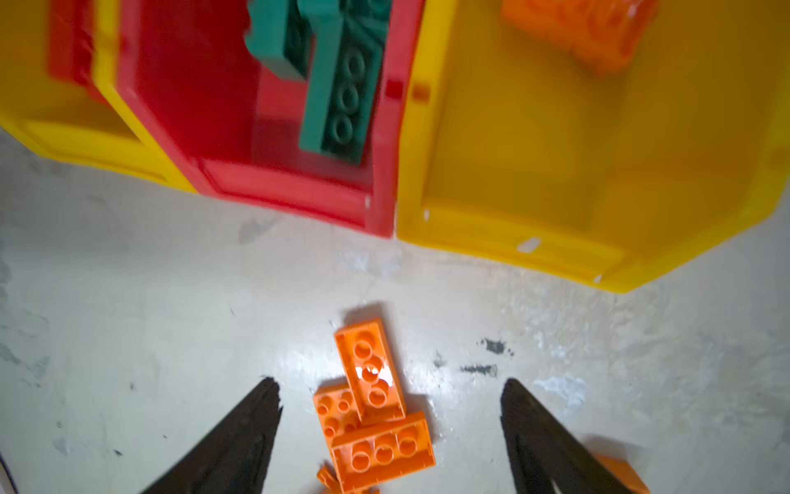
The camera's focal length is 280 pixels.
**If you pull the yellow bin at (574, 175) toward the centre of the photo, on which side of it are you, right or left?**
left

**Would a person facing the camera need to reach to their right to get the yellow bin at (574, 175)?**
no

